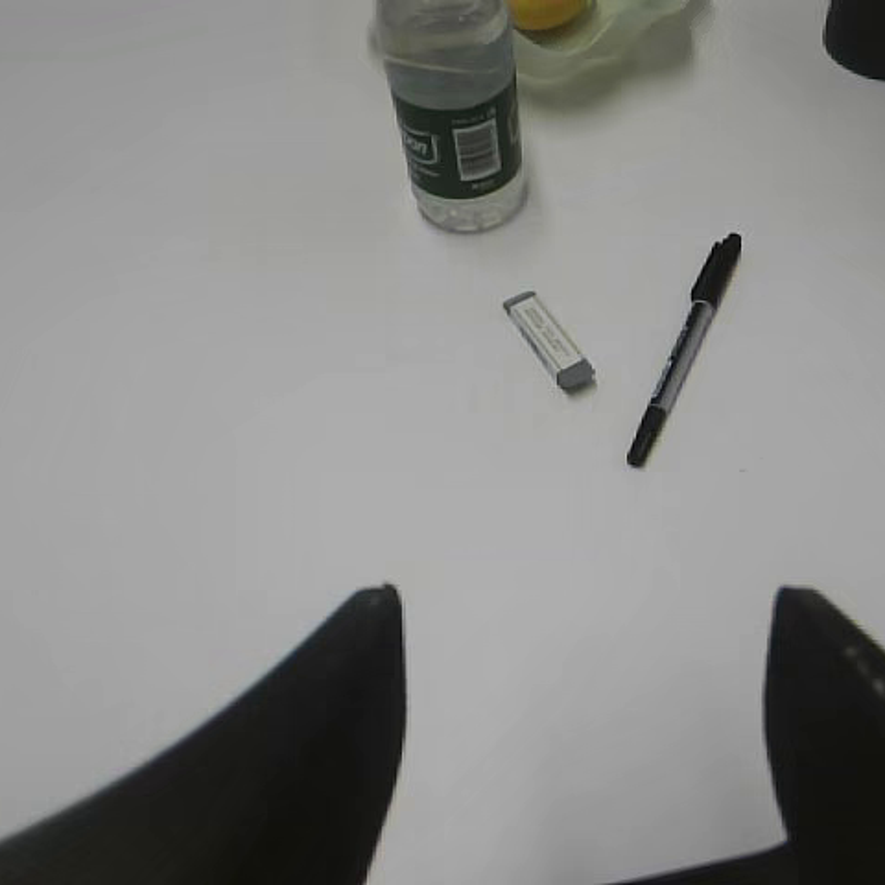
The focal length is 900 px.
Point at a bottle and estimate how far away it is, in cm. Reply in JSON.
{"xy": [445, 47], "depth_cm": 38.4}
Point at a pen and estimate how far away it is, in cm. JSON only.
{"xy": [723, 257], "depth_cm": 44.1}
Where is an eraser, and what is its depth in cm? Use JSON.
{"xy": [568, 367], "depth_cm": 40.4}
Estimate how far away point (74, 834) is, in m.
0.067
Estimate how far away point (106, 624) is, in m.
0.355
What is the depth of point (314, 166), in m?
0.500
